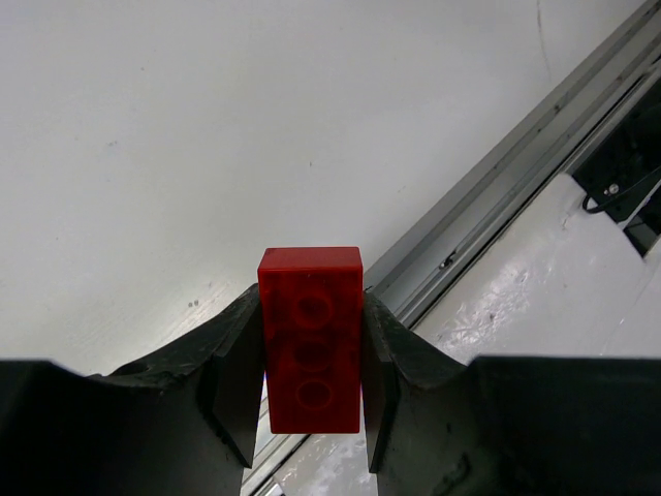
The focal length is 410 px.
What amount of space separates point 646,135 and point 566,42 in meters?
0.136

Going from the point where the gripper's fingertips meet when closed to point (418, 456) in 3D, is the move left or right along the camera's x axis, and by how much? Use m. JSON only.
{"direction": "right", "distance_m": 0.019}

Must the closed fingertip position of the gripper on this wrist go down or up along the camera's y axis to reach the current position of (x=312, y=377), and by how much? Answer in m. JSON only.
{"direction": "down", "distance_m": 0.025}

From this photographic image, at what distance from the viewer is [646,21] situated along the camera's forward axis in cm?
48.5

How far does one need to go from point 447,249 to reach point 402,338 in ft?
1.047

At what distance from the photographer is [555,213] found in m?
0.404

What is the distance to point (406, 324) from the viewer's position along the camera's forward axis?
375 mm

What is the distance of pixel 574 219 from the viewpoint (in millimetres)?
407

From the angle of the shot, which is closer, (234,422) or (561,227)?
(234,422)

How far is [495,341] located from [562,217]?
0.146 meters

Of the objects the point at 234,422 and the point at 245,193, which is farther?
the point at 245,193

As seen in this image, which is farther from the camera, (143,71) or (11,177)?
(143,71)

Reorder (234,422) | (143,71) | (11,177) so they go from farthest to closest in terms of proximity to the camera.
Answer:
(143,71) → (11,177) → (234,422)

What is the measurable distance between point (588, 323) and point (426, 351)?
1.277 feet

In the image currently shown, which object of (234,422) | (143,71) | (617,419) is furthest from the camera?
(143,71)

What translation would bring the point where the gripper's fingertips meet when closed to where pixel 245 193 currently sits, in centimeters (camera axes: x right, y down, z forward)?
(-7.1, -6.9, 21.8)

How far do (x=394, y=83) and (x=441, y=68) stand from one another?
0.185ft

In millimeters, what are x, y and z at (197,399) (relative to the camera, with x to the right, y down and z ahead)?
(-22, 25, 68)

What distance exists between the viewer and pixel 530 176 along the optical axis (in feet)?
1.407

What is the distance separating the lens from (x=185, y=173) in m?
0.362

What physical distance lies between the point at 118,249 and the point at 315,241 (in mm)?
170

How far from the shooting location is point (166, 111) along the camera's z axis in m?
0.369

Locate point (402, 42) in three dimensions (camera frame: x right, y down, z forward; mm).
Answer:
(74, -216, 418)

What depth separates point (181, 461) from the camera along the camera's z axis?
63 mm

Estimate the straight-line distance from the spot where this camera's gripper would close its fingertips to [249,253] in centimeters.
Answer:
22.1

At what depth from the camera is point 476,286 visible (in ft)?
1.247

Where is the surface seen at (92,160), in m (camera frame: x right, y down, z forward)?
(-0.209, -0.080, 0.352)
